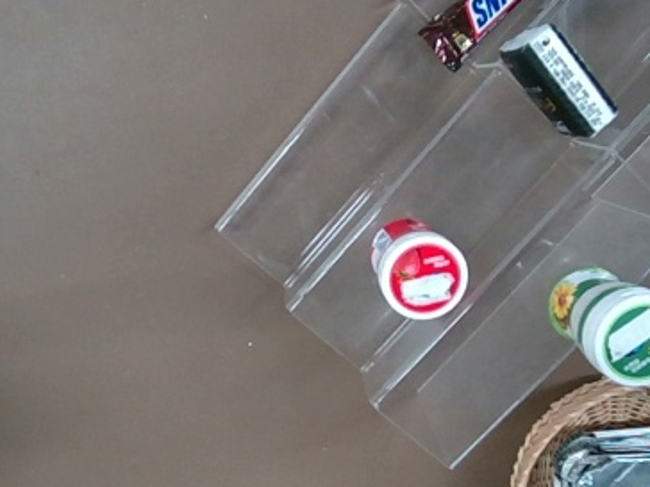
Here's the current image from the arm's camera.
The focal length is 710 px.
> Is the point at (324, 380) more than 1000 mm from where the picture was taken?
nope
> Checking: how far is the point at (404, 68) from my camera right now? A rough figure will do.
approximately 566 mm
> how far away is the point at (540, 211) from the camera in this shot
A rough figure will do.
approximately 592 mm
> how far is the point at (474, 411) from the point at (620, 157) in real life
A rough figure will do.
approximately 218 mm
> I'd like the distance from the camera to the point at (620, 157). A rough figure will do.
approximately 537 mm
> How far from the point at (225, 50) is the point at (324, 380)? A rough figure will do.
approximately 285 mm
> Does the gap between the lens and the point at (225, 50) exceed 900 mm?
nope
